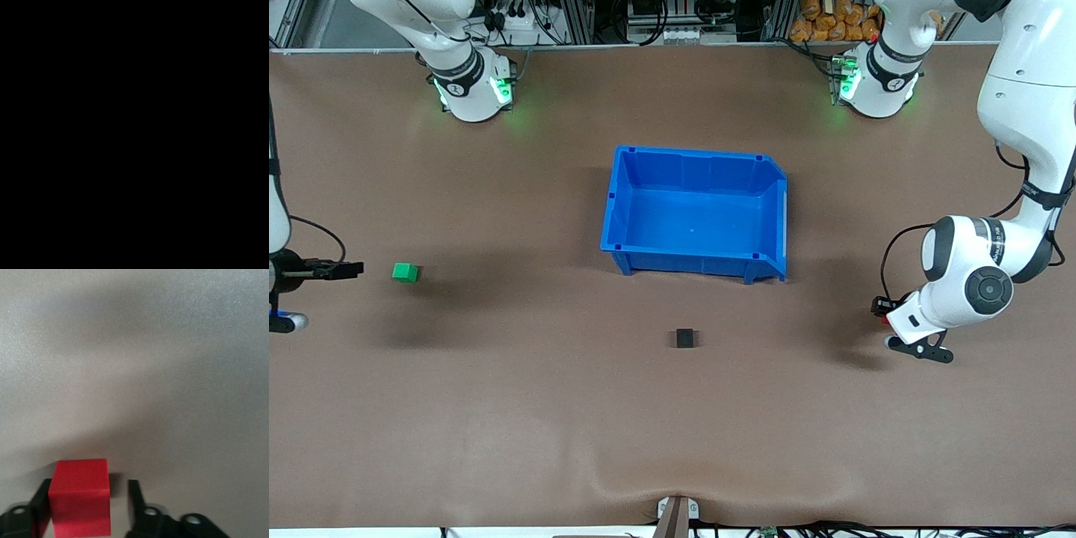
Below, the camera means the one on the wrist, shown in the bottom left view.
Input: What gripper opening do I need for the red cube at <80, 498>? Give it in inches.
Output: roughly 1.3 inches
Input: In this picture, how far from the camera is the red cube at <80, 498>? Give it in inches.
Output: roughly 5.0 inches
